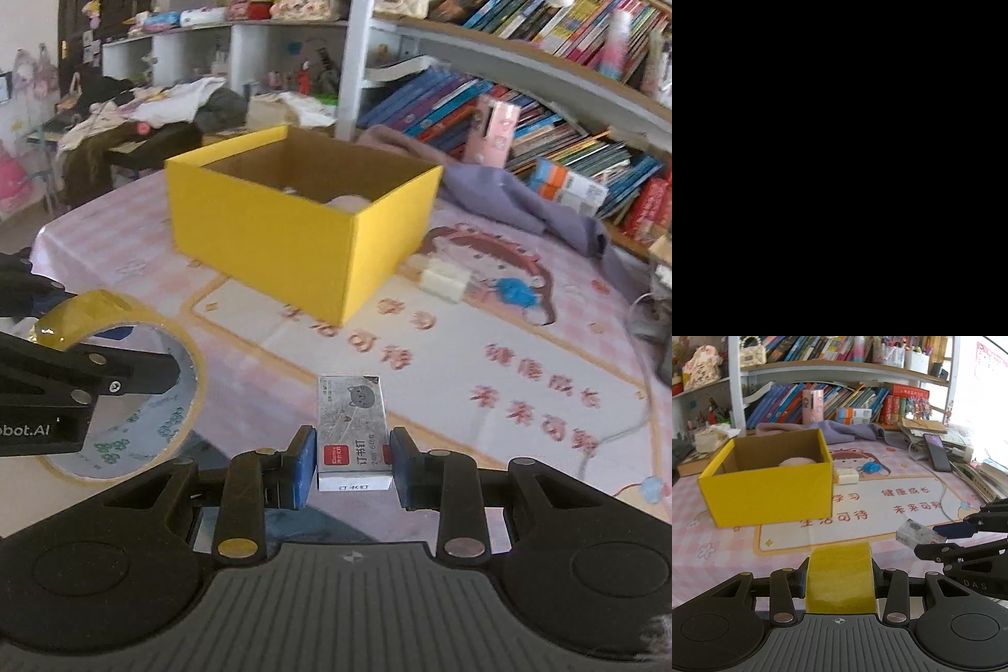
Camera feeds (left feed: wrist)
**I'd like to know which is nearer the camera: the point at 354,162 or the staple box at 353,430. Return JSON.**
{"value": "staple box at 353,430"}

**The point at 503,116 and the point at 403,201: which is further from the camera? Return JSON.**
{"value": "point at 503,116"}

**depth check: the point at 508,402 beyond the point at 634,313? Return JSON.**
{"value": false}

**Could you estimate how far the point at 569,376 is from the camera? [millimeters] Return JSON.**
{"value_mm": 344}

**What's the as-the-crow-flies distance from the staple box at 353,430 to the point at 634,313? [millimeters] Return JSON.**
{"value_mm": 554}

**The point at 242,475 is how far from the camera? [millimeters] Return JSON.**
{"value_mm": 83}

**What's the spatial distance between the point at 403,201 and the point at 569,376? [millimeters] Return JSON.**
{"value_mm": 246}

